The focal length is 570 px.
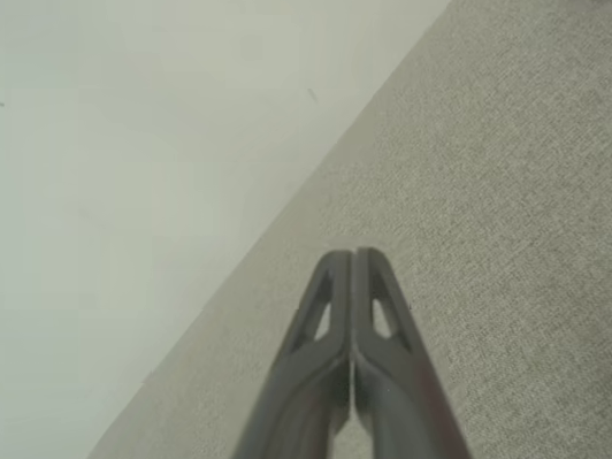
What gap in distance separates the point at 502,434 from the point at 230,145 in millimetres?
478

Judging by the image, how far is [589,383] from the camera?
0.547ft

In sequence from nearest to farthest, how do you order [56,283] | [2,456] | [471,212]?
1. [471,212]
2. [56,283]
3. [2,456]

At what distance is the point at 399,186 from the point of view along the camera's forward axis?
35.2cm

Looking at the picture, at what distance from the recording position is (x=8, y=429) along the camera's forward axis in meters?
0.83

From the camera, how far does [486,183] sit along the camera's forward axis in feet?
0.87

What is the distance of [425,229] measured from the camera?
0.29 meters

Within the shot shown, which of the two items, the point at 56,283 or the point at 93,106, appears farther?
the point at 56,283

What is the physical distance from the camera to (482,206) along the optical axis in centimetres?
25.8

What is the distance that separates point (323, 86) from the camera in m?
0.58

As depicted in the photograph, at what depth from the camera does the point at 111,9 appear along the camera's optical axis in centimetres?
54.1

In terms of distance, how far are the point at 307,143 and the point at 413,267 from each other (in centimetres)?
34.9

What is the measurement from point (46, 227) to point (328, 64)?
36.0 centimetres

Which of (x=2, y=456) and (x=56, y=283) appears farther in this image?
(x=2, y=456)

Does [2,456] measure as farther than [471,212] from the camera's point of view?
Yes

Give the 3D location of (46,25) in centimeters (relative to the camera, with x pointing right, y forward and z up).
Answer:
(-23.4, 54.8, 18.5)

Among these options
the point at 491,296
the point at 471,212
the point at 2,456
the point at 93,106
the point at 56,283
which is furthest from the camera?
the point at 2,456

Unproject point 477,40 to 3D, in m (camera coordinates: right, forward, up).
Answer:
(0.110, 0.357, 0.121)

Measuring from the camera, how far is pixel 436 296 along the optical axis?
25.5 cm

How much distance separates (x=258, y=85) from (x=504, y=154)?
36.1cm

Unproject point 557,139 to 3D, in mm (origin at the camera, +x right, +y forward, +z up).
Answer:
(108, 236, 39)

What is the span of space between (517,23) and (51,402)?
2.505ft

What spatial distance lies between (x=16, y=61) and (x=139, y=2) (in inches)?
5.21
